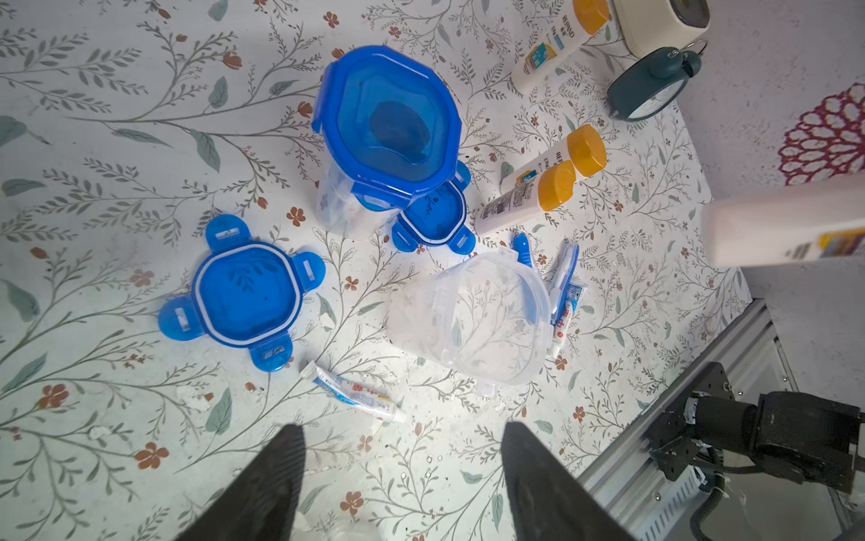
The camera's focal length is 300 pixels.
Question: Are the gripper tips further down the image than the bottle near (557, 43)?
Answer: yep

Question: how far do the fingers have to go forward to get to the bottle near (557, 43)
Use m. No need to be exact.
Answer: 0.36 metres

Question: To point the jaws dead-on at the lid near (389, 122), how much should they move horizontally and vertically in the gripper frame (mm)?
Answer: left: 13 millimetres and up: 79 millimetres

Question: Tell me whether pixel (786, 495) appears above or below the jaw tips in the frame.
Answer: below

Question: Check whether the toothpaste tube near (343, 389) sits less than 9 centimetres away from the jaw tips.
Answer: nope

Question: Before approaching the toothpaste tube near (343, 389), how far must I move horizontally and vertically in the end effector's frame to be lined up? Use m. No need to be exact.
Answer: left: 0.06 metres and down: 0.12 metres

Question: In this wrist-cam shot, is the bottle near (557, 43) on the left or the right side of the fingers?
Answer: right

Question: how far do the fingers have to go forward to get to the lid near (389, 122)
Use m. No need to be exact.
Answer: 0.13 metres

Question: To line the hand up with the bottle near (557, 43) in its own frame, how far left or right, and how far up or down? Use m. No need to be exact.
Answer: right: 0.17 metres and up: 0.15 metres

